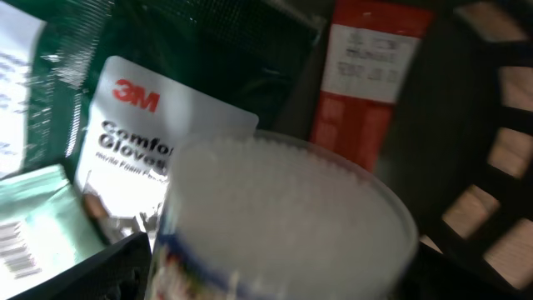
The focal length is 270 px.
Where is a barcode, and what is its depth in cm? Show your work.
Location: (17, 258)
Edges: (4, 224), (25, 277)
Size in pixels = sqrt((25 - 4)^2 + (277 - 224)^2) = 57 px
Real size: about 2.4 cm
Depth = focal length * real size / size in pixels = 270 * 2.4 / 57 = 11.4 cm
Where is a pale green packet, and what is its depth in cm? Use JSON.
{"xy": [48, 237], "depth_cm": 10.9}
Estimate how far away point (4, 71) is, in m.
0.094
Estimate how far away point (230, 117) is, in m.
0.110
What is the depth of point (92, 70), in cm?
9.6
